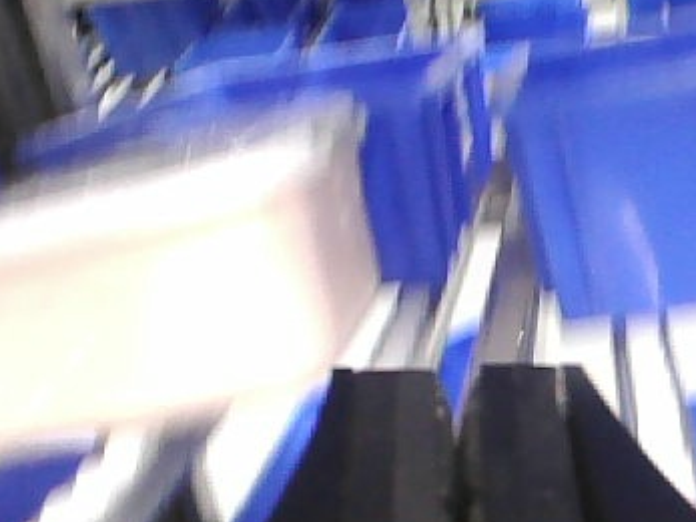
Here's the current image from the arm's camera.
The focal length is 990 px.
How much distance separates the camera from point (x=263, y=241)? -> 53.5 cm
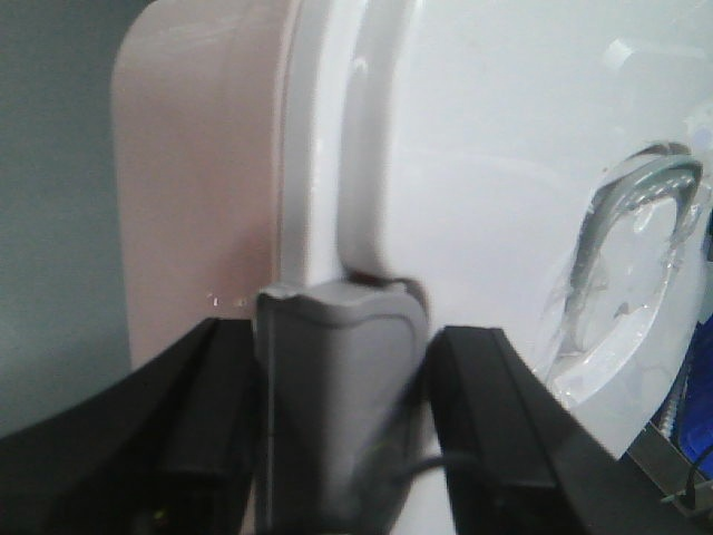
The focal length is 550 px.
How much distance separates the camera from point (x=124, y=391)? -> 8.3 cm
